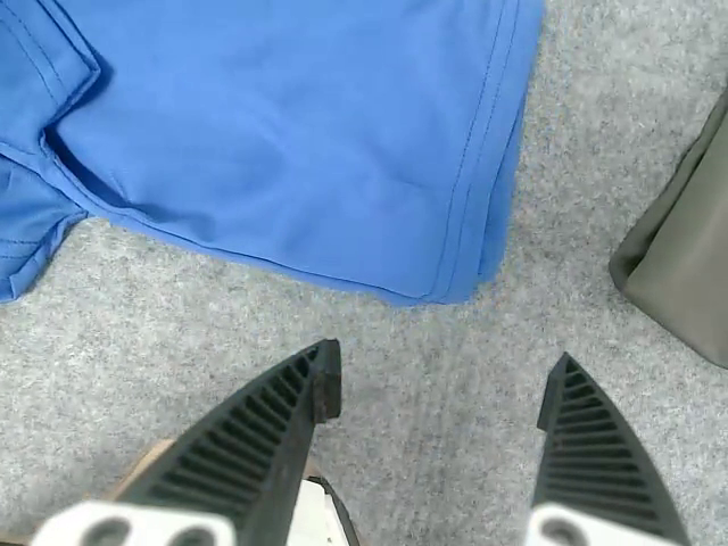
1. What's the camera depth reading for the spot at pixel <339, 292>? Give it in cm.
It's about 24.1 cm away.
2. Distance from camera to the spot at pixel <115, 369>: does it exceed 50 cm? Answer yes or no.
no
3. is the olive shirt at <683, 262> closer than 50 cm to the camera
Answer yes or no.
yes
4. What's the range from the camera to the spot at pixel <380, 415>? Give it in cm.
Approximately 24.6 cm.
